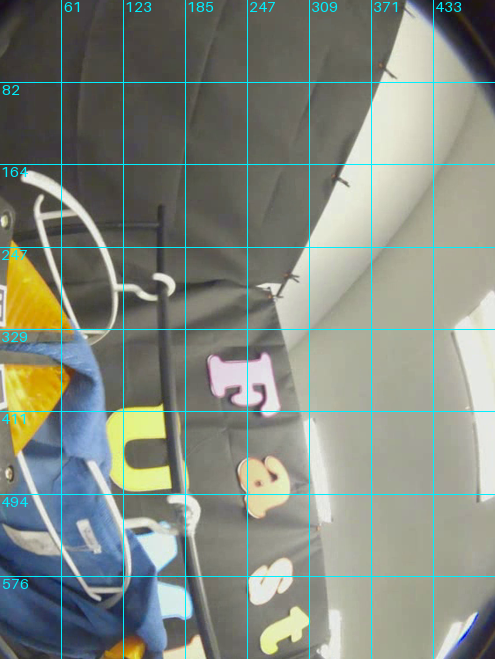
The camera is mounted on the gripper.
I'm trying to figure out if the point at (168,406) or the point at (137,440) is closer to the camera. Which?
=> point at (168,406)
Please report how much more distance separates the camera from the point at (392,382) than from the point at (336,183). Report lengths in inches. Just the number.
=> 37.0
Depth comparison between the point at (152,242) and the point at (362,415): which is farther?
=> point at (362,415)
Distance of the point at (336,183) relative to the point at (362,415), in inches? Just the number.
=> 78.7
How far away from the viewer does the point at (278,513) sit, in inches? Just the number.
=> 33.9
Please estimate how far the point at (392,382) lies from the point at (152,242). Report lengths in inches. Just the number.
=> 88.2
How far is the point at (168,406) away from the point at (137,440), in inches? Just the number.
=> 23.6
